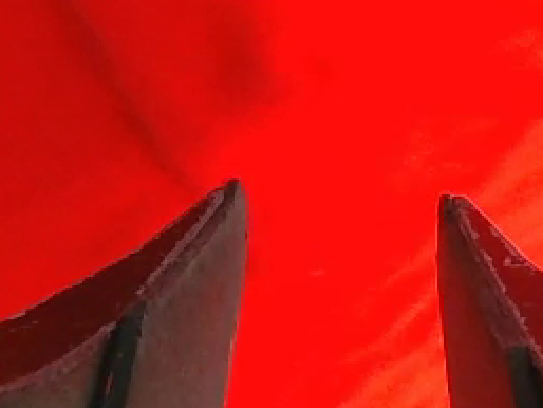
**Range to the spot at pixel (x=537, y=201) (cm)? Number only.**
24.5

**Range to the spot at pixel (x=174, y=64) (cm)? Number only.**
15.7

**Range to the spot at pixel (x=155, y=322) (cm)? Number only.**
9.4

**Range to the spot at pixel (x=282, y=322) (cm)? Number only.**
21.3

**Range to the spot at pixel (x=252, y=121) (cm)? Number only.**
17.3

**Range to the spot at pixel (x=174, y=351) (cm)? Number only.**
10.2

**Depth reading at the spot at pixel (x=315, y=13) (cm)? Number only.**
16.6

